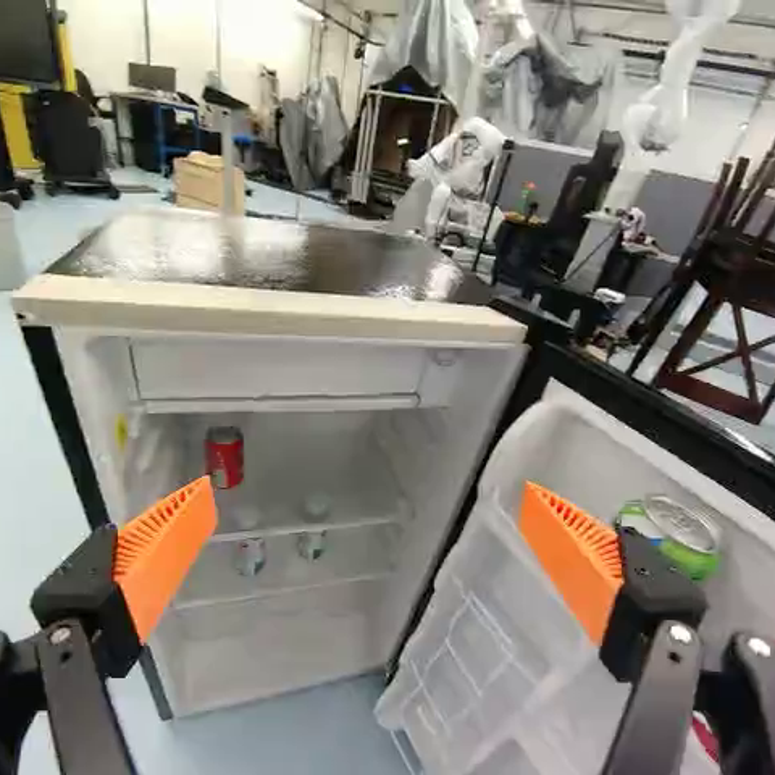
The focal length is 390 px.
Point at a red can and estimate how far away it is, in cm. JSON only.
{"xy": [222, 436], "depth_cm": 61.6}
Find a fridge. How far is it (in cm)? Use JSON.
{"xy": [412, 427], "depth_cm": 66.8}
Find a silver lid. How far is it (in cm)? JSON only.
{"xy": [682, 523], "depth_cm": 27.4}
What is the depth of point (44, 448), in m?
1.156
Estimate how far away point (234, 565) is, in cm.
69.9
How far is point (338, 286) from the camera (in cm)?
39.8
